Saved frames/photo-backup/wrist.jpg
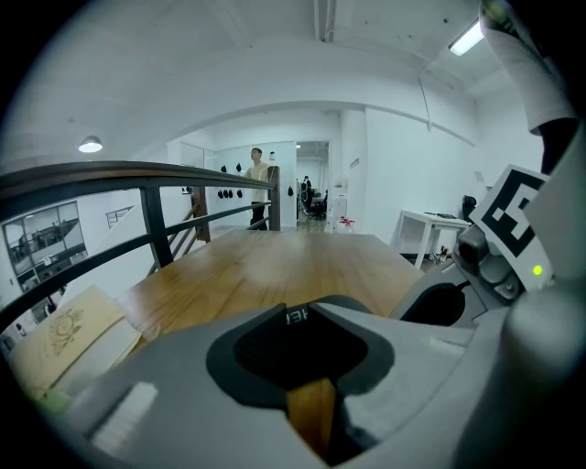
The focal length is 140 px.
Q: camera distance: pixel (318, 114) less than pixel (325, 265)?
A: No
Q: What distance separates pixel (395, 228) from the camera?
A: 1.39 m
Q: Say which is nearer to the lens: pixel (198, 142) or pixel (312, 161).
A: Pixel (198, 142)
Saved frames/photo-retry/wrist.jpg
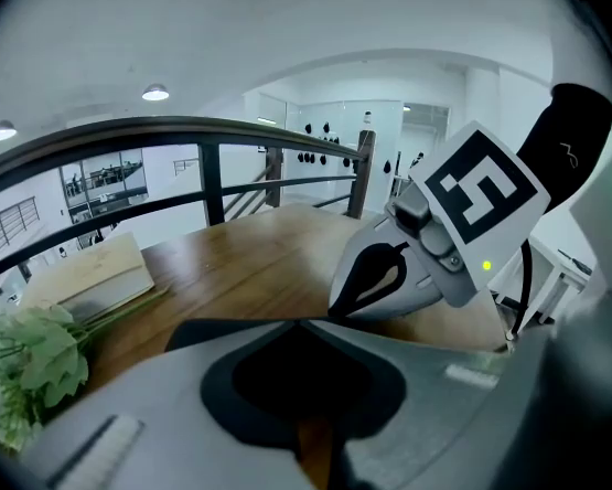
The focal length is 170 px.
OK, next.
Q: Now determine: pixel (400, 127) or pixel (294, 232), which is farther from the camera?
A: Pixel (400, 127)
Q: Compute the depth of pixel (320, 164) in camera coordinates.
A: 3.79 m
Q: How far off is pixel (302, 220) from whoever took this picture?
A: 0.45 m
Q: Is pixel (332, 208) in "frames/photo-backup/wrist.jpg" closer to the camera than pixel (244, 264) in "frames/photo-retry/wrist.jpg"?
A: No
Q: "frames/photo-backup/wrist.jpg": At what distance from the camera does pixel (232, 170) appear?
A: 3.58 m
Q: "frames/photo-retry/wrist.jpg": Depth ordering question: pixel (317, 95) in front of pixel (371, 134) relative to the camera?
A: No
